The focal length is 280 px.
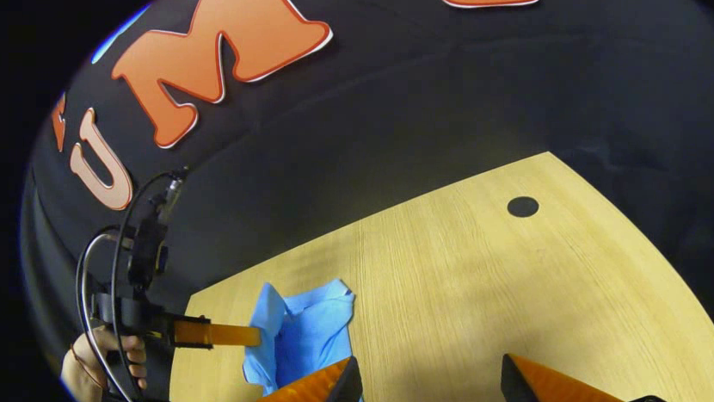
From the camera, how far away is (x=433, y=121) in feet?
1.40

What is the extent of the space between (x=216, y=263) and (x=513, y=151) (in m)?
0.77

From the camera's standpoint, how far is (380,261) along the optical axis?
45.3 cm

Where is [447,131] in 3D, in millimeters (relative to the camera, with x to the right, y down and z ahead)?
(146, -139, 439)

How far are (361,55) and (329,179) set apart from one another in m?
0.25

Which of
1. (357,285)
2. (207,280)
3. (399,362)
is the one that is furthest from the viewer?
(207,280)

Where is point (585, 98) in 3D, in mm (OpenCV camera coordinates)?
(395, -247, 350)

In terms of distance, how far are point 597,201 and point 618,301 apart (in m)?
0.20

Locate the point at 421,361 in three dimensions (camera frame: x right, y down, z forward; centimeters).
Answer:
(6.7, 21.3, 26.7)

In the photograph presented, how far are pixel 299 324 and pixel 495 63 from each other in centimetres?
56.4

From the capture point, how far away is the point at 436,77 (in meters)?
0.36

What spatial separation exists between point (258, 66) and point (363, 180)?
0.987 feet

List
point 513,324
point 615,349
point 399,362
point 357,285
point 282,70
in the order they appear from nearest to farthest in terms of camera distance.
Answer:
1. point 615,349
2. point 513,324
3. point 399,362
4. point 282,70
5. point 357,285

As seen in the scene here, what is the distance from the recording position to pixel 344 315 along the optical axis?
38.3cm

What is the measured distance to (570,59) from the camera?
0.30 m

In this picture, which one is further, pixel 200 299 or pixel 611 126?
pixel 200 299

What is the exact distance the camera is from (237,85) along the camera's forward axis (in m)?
0.35

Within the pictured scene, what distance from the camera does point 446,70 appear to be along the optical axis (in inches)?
13.92

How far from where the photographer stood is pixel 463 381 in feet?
0.72

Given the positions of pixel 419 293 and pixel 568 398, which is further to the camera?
pixel 419 293

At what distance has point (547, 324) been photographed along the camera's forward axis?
0.22 m

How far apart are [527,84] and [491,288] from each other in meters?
0.38
